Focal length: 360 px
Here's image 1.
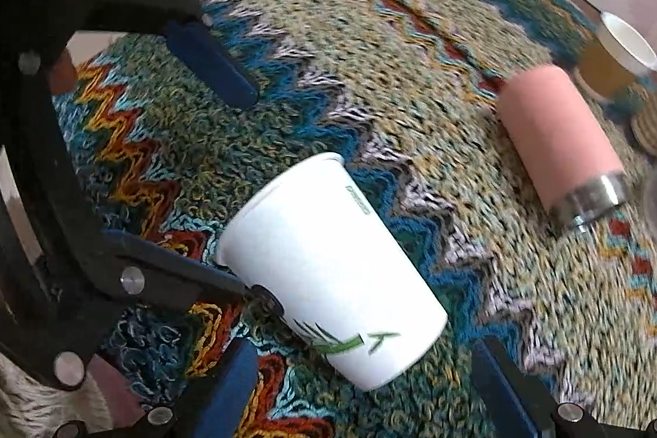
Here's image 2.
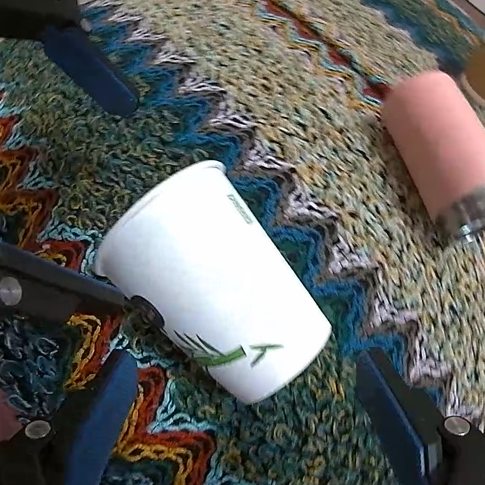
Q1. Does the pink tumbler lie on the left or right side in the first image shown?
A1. right

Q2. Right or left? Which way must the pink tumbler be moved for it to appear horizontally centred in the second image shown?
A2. left

